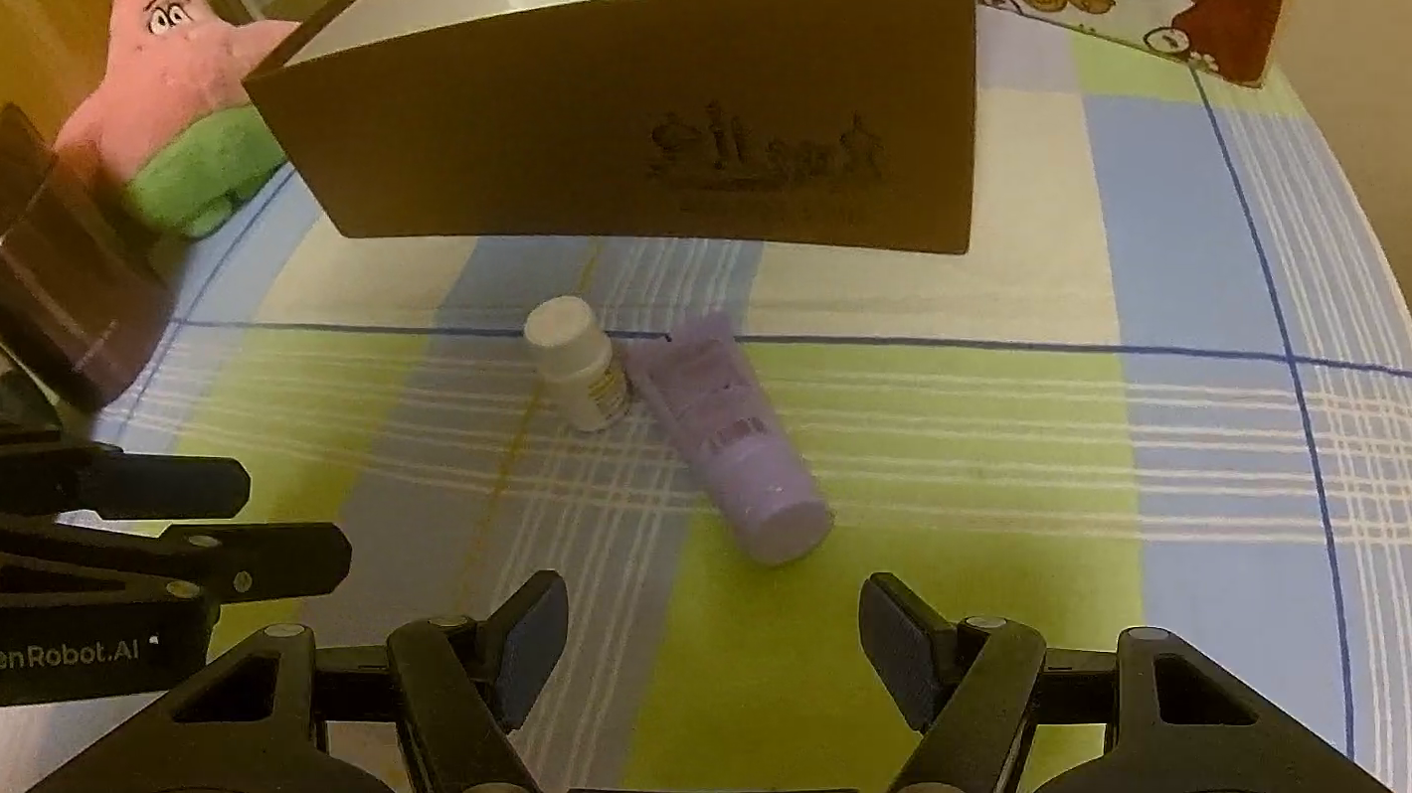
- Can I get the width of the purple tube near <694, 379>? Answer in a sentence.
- The width across the purple tube near <694, 379> works out to 31 mm.
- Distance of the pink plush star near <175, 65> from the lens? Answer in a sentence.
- Along the camera's viewing axis, the pink plush star near <175, 65> is 358 mm out.
